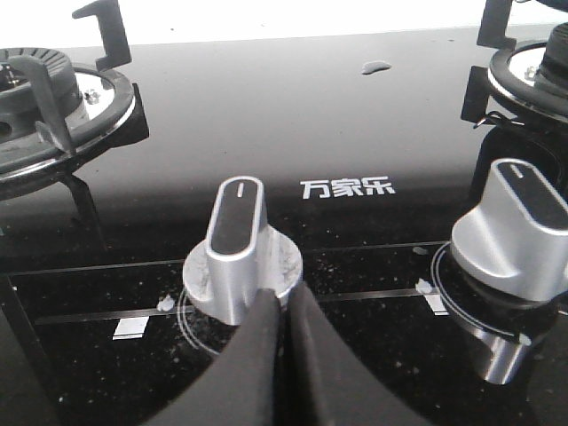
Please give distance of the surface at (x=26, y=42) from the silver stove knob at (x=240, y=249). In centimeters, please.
In the real scene, the surface at (x=26, y=42) and the silver stove knob at (x=240, y=249) are separated by 46.5 centimeters, point to point.

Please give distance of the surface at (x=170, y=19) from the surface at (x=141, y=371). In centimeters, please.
In the real scene, the surface at (x=170, y=19) and the surface at (x=141, y=371) are separated by 46.2 centimeters, point to point.

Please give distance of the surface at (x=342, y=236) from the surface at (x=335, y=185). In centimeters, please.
In the real scene, the surface at (x=342, y=236) and the surface at (x=335, y=185) are separated by 4.3 centimeters, point to point.

